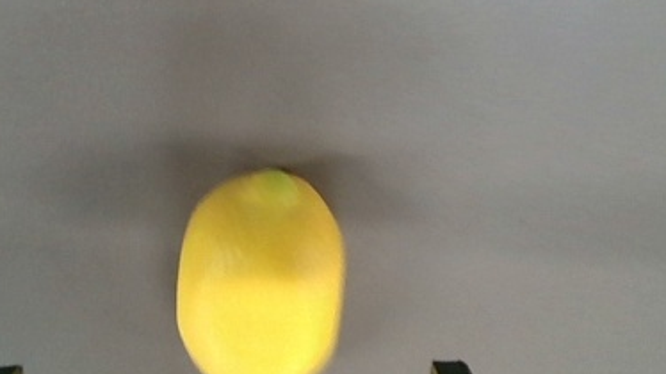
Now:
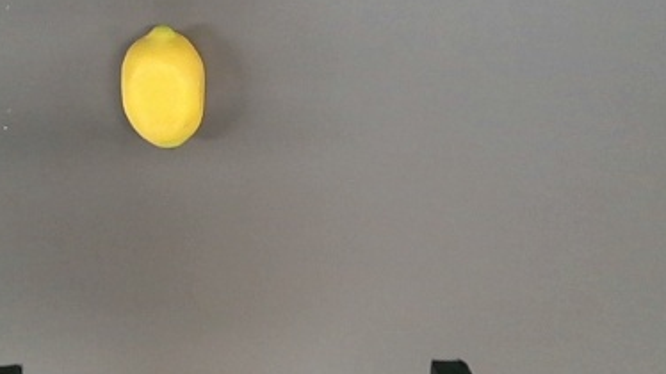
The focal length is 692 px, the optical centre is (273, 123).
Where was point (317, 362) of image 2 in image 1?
out of view
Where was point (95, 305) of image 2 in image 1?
out of view
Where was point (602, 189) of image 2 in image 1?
out of view
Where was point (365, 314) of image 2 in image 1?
out of view
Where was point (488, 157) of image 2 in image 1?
out of view
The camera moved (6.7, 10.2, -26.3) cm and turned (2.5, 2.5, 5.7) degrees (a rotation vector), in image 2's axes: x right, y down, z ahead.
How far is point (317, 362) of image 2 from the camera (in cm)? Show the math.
Same point in image 1: out of view, so can't triangulate
Depth by eye ≈ 62.4 cm
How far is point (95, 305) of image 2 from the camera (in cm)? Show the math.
Same point in image 1: out of view, so can't triangulate
Depth by eye ≈ 61.1 cm
